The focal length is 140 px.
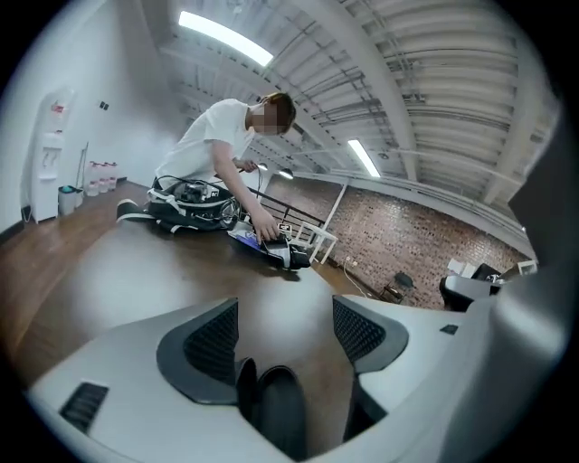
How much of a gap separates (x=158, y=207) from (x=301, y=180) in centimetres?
579.1

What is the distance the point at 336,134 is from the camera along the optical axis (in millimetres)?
2788

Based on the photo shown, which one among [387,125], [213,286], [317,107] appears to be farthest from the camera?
[317,107]

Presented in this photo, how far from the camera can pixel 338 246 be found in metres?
3.890

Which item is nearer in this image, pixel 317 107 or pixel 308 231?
pixel 317 107

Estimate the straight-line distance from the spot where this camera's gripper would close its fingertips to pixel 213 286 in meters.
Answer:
0.275

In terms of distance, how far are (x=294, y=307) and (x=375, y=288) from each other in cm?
353.1

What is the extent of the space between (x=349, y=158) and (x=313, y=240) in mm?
2649

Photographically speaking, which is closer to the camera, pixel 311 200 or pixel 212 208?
pixel 212 208

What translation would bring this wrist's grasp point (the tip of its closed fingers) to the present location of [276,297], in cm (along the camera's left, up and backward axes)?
(3.2, -14.3, -24.7)

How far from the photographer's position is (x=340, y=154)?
331.1 centimetres

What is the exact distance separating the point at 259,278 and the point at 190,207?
350 mm

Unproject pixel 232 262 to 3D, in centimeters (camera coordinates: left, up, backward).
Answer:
(17.2, -11.9, -42.8)

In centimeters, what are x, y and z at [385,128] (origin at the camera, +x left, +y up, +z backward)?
(-179.6, 175.1, -178.3)

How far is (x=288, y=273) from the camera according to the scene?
51.5 centimetres

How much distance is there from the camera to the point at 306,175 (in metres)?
5.576

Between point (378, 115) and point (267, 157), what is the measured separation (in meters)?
4.670

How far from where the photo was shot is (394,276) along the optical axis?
8.340 feet

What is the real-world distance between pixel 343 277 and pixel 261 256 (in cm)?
325.1

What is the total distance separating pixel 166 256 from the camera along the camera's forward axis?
28.9cm

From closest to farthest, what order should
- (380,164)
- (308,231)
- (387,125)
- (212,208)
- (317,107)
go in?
1. (212,208)
2. (387,125)
3. (317,107)
4. (380,164)
5. (308,231)

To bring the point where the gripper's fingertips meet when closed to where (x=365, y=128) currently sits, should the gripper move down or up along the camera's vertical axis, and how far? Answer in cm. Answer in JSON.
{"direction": "up", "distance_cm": 197.1}

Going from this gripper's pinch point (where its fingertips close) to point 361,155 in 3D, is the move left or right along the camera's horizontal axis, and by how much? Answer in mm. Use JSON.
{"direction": "right", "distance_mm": 1406}

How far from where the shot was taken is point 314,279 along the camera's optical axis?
55.7 cm

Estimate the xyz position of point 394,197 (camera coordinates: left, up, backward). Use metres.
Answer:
(-2.838, 0.760, -2.927)

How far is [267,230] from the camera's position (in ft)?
1.667

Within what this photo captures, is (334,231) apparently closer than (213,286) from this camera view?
No
